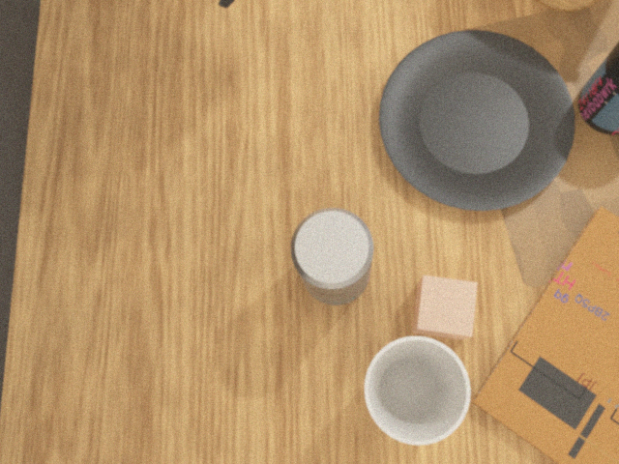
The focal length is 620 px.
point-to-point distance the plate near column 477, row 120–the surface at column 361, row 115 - 11.9 centimeters
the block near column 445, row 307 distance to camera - 53.9 centimeters
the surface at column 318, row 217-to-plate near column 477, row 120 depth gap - 13.3 centimeters
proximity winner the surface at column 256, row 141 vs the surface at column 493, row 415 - the surface at column 493, row 415
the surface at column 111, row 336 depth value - 60.4 centimeters
